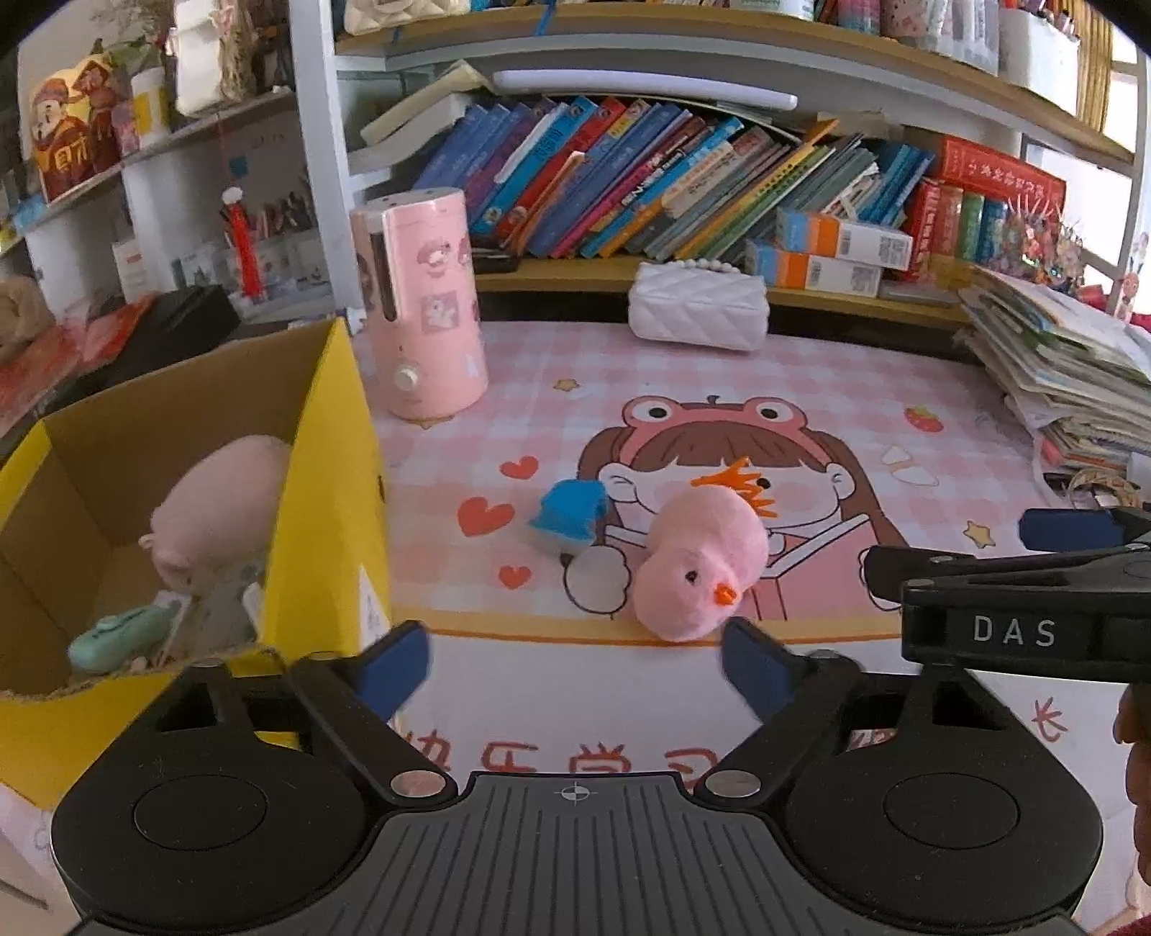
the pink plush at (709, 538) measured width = 7.2 cm
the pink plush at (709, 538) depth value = 22.4 cm
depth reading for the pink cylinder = 30.5 cm
